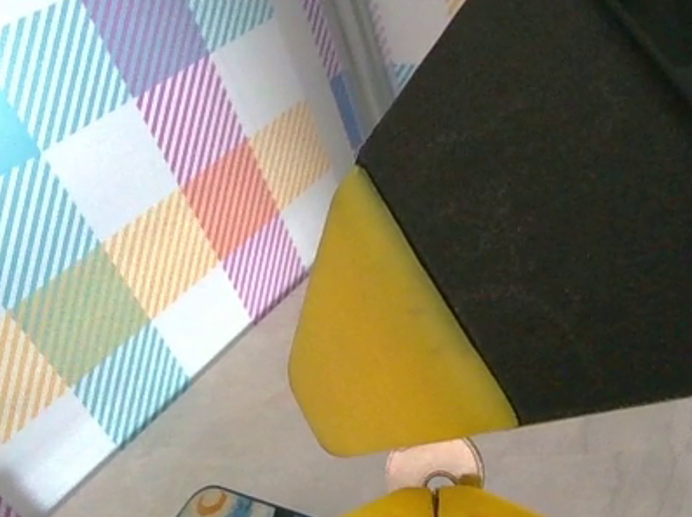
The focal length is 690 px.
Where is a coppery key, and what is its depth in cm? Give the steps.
Position in the image: (436, 463)
Edges: (385, 469), (482, 462)
Span in the image = sqrt((482 - 385)**2 + (469 - 462)**2) = 97 px
Real span ~ 1.4 cm
Depth = focal length * real span / span in the image = 690 * 1.4 / 97 = 10.0 cm
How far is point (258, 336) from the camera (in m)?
0.692
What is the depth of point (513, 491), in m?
0.485
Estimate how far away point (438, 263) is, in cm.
7.4
